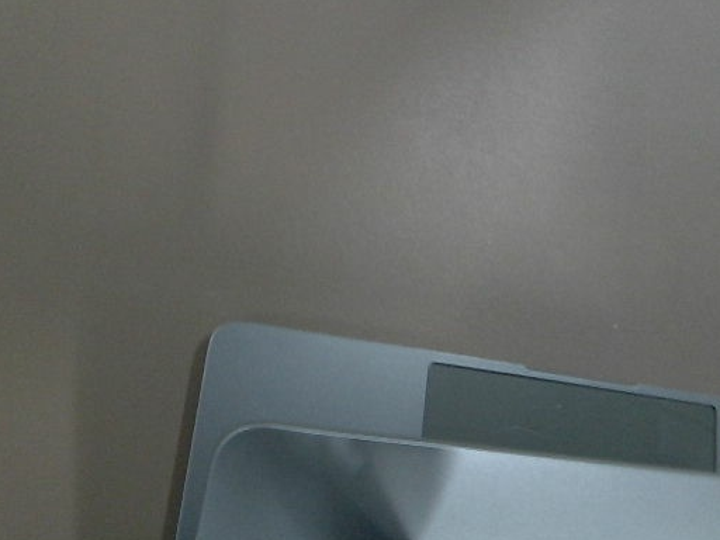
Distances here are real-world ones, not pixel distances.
Q1. Judging from the image, how far is pixel (703, 30) from pixel (341, 281)?
A1. I'd say 0.231 m.

Q2. Which is nearer in depth, pixel (688, 168) or pixel (341, 281)?
A2. Pixel (341, 281) is closer to the camera.

Q3. Report the point-to-point distance between pixel (24, 395) and pixel (156, 308).
A3. About 0.052 m apart.

Q4. Which has the lower depth value, pixel (703, 30) or pixel (498, 235)?
A4. Looks like pixel (498, 235).

Q5. How far is it from pixel (498, 235) over to pixel (94, 187)?
A5. Around 0.163 m.

